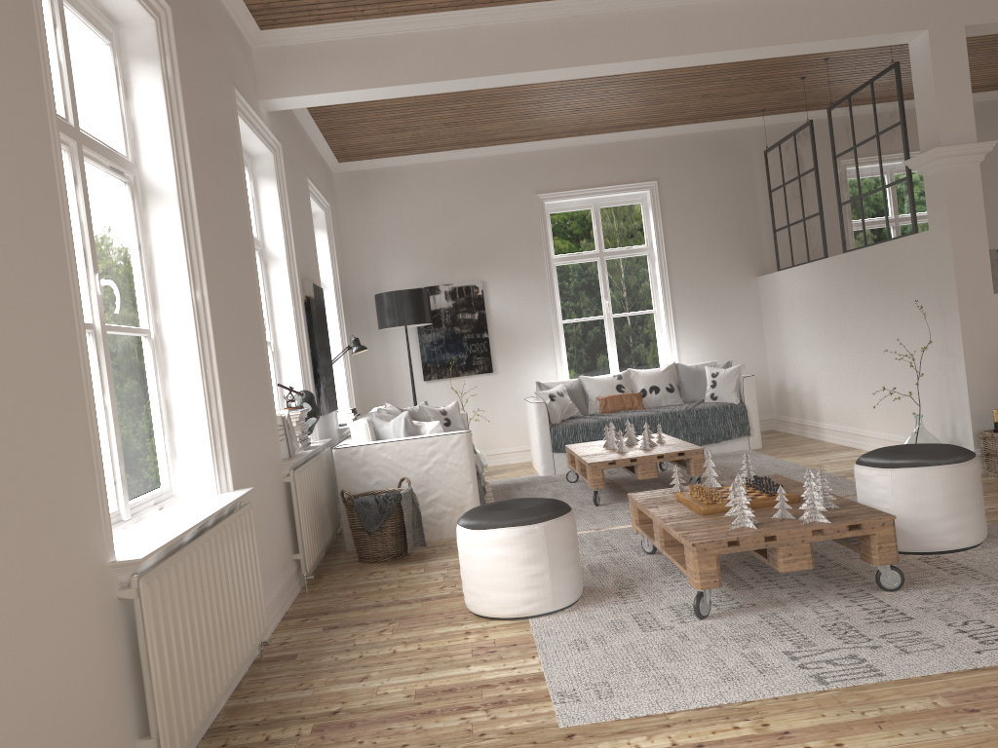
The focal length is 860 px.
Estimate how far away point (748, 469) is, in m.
4.196
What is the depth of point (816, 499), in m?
3.242
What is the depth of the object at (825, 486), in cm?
349.2
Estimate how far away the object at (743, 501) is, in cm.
335.0
